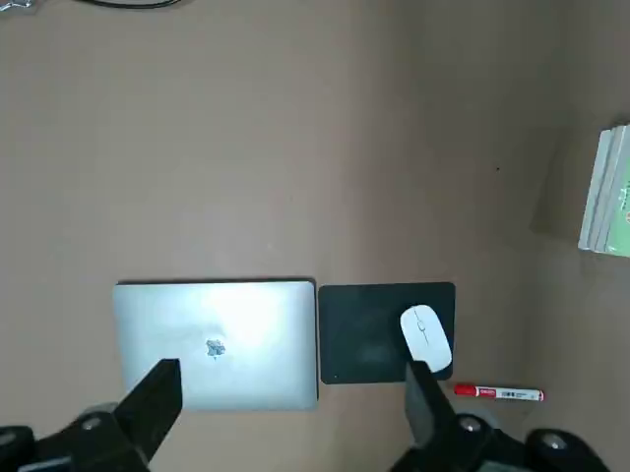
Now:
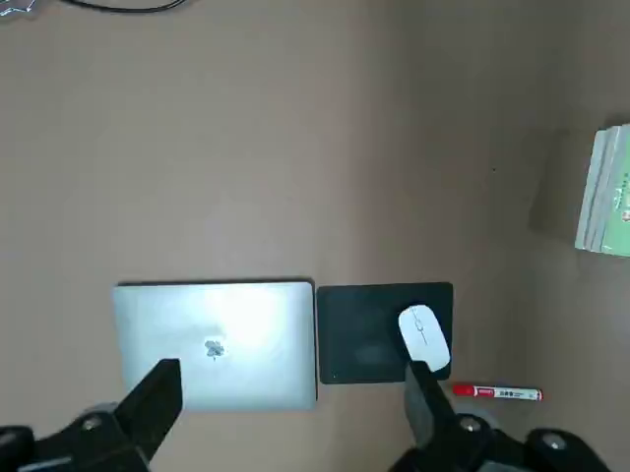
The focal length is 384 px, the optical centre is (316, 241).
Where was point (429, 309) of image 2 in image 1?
[431, 309]
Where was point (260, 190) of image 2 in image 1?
[261, 189]
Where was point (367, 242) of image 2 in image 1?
[369, 242]
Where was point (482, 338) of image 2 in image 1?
[484, 339]
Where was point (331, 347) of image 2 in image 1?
[332, 347]
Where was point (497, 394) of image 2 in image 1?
[499, 395]
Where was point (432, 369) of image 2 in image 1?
[433, 369]
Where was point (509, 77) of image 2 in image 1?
[513, 75]
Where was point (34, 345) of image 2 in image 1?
[34, 344]
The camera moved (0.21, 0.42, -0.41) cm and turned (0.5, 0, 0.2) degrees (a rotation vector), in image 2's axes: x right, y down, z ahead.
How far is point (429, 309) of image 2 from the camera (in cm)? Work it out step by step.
Same point in image 1: (431, 309)
Lens distortion: small
Corrected for the turn = (431, 309) rotated by (-0.5, 0, -0.2) degrees = (431, 312)
Shift in y = 312 − 309 = 3 px, too small to triangulate
Depth by eye ≈ 57.6 cm
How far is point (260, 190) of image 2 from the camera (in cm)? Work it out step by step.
Same point in image 1: (261, 189)
Lens distortion: small
Corrected for the turn = (261, 189) rotated by (-0.5, 0, -0.2) degrees = (261, 193)
Shift in y = 193 − 190 = 3 px, too small to triangulate
Depth by eye ≈ 56.0 cm
